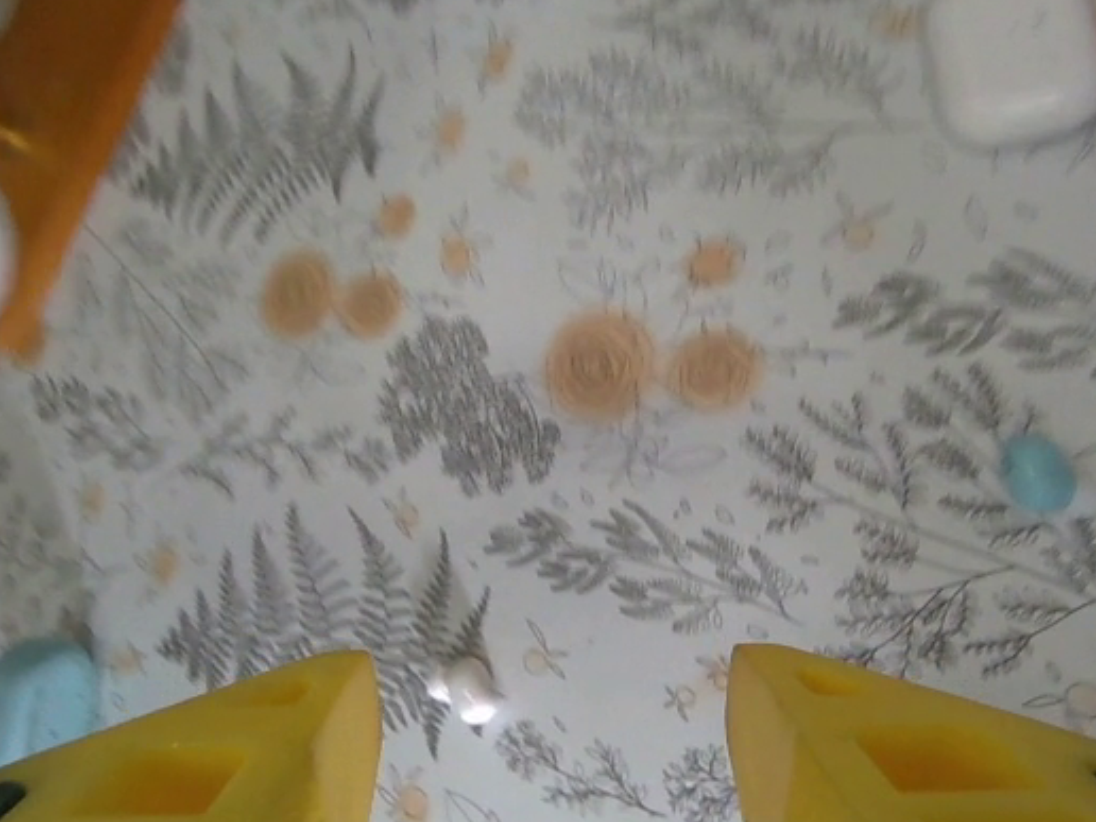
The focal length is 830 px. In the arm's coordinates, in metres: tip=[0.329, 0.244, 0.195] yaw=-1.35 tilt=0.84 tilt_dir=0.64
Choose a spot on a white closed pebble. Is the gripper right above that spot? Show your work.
White closed pebble: at (1016, 49)
Going straight down, the gripper lands at: (796, 651)
Error right in the image ≈ 0.086 m
Error up in the image ≈ 0.168 m
Image right, in the arm's axes = (cos(yaw), sin(yaw)) = (cos(-1.35), sin(-1.35)) = (0.219, -0.976)
Image up, in the arm's axes = (-sin(yaw), cos(yaw)) = (0.976, 0.219)
Move = error right * image right + error up * image up = 0.086 * (0.219, -0.976) + 0.168 * (0.976, 0.219) = (0.183, -0.047) m
Target = tip + move = (0.329, 0.244) + (0.183, -0.047) = (0.512, 0.197) m
Distance to move = sqrt(0.183^2 + (-0.047)^2) = 0.189 m
Lined up (within 0.02 m)? 0.189 >= 0.02, so no
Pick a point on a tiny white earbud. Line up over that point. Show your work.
Tiny white earbud: at (470, 689)
Going straight down, the gripper lands at: (796, 651)
Error right in the image ≈ -0.105 m
Error up in the image ≈ -0.010 m
Image right, in the arm's axes = (cos(yaw), sin(yaw)) = (cos(-1.35), sin(-1.35)) = (0.219, -0.976)
Image up, in the arm's axes = (-sin(yaw), cos(yaw)) = (0.976, 0.219)
Move = error right * image right + error up * image up = -0.105 * (0.219, -0.976) + (-0.010) * (0.976, 0.219) = (-0.033, 0.100) m
Target = tip + move = (0.329, 0.244) + (-0.033, 0.100) = (0.296, 0.344) m
Distance to move = sqrt((-0.033)^2 + 0.100^2) = 0.105 m
Already lined up (within 0.02 m)? 0.105 >= 0.02, so no
